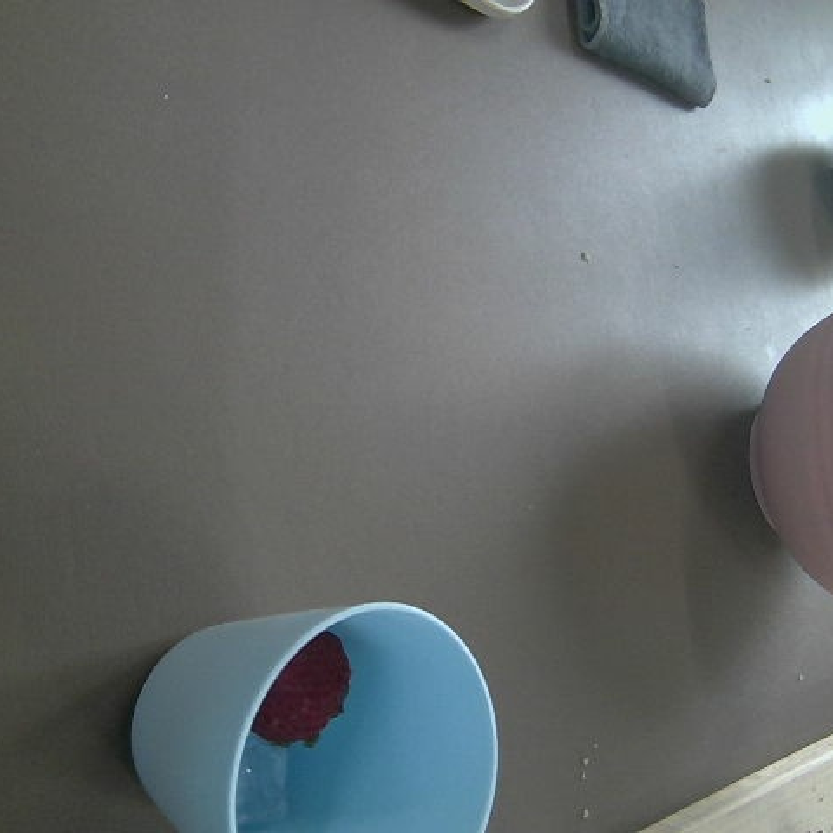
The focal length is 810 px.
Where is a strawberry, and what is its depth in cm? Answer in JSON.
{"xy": [308, 693], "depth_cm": 23.6}
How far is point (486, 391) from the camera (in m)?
0.347
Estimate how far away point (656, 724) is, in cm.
39.0
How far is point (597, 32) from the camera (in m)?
0.416
